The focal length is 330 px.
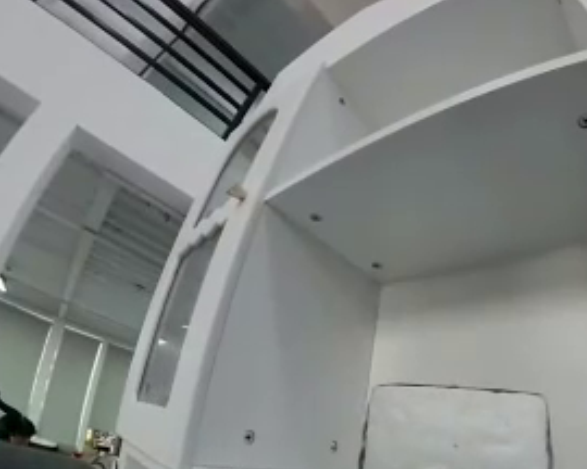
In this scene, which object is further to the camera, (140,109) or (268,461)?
(140,109)

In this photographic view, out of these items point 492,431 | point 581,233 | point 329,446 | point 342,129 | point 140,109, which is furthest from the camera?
point 140,109

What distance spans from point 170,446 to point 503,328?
0.397 meters

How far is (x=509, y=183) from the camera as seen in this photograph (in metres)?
0.286

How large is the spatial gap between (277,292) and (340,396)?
165 mm

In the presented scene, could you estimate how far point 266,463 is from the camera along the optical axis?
31.0 centimetres

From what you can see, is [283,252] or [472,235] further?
[283,252]

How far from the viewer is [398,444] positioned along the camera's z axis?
12.0cm

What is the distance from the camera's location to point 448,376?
0.352m

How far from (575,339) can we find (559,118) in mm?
236

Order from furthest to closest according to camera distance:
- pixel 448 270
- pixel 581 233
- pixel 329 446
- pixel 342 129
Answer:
pixel 342 129 > pixel 448 270 > pixel 329 446 > pixel 581 233

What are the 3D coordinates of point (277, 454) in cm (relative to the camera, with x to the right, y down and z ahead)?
(-3.3, 23.8, 32.1)

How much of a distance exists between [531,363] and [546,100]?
0.905 feet

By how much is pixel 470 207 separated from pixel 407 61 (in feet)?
1.075

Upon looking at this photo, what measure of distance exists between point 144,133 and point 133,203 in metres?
0.727

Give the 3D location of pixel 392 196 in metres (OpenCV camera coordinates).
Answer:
(0.106, -0.045, 0.360)

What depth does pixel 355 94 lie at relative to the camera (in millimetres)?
612

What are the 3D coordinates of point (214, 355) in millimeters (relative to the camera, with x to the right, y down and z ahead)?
(-84, 116, 327)

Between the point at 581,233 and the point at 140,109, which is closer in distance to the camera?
the point at 581,233

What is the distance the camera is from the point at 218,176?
672 mm

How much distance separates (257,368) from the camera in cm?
35.0

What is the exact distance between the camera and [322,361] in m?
0.408

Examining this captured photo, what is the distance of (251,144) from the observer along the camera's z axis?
61.1 cm
